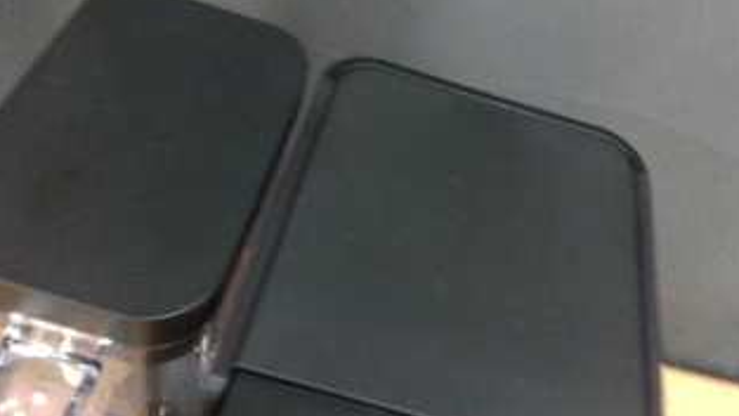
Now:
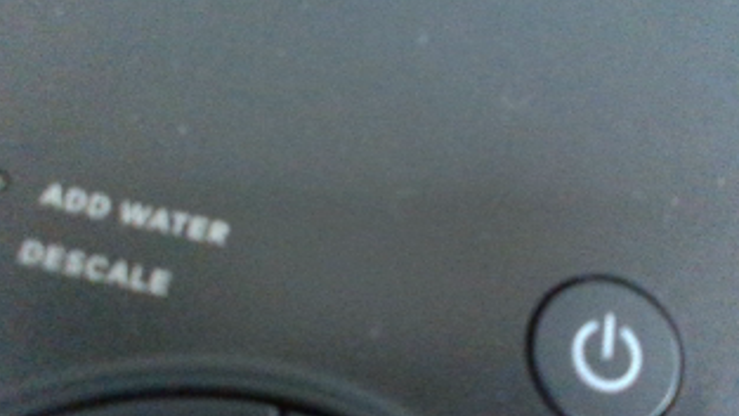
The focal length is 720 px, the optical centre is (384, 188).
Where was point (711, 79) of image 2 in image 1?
out of view
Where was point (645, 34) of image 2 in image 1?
out of view
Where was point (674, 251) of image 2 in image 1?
out of view
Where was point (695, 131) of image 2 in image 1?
out of view
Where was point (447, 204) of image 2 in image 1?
out of view
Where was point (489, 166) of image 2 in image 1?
out of view
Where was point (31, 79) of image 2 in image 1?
out of view
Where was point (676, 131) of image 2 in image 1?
out of view
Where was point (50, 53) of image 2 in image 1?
out of view
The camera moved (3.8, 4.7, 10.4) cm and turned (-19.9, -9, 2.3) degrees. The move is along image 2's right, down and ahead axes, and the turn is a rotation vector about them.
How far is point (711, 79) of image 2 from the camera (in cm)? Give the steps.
Same point in image 1: out of view, so can't triangulate
Depth by eye ≈ 6.5 cm
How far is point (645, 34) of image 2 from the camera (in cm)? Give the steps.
Same point in image 1: out of view, so can't triangulate
Depth by eye ≈ 6.6 cm
